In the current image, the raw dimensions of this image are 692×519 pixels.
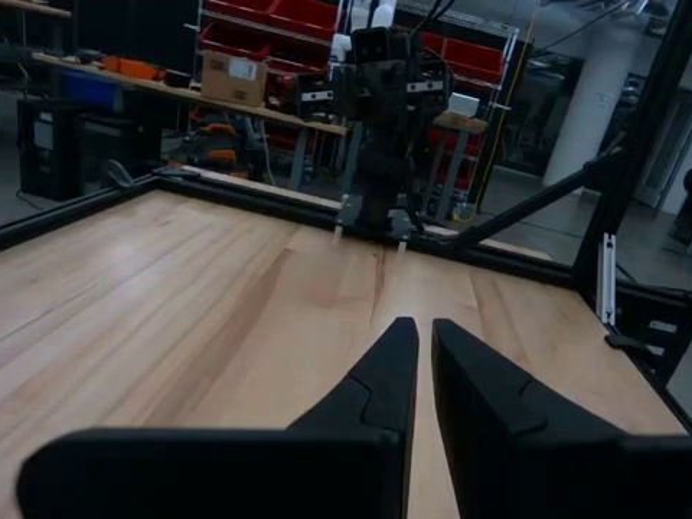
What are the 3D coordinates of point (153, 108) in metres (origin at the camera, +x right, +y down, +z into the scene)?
(-1.157, -0.914, 2.941)

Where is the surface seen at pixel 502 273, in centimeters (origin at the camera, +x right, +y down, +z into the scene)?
(26.2, 2.3, 75.9)

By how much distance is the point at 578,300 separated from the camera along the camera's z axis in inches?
28.10

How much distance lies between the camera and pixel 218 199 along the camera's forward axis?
30.61 inches

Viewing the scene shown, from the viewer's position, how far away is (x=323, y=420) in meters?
0.062

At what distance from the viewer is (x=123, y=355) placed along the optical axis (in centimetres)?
37.6

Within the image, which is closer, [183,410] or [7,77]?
[183,410]

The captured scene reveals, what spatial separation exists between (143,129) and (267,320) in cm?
280.7

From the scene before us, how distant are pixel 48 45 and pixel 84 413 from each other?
401.9 centimetres

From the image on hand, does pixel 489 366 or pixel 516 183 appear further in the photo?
pixel 516 183

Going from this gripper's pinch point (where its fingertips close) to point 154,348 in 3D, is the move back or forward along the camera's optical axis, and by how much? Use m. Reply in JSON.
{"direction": "forward", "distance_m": 0.286}

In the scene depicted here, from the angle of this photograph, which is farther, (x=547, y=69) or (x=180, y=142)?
(x=547, y=69)

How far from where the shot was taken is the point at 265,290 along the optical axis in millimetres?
533

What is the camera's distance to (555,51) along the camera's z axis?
13.778ft

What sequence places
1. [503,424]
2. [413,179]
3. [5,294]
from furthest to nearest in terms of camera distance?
[413,179] > [5,294] > [503,424]

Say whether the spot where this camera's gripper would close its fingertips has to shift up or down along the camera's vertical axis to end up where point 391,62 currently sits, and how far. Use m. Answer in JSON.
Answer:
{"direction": "up", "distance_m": 0.245}

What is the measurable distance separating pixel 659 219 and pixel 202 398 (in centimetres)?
579.7

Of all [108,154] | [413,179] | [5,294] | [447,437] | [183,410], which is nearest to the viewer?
[447,437]

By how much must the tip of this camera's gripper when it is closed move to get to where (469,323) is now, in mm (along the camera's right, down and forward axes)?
(132, 59, 453)

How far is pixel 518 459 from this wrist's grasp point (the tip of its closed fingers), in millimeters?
52

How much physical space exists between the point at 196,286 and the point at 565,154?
4557 mm

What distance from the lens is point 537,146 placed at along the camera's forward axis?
14.569 ft

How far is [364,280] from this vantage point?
0.616 meters

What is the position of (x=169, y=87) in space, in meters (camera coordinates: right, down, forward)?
(-0.974, -0.959, 2.693)

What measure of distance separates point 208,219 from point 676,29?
0.734 meters

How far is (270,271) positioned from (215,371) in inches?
8.36

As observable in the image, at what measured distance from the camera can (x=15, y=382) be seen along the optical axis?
0.327 meters
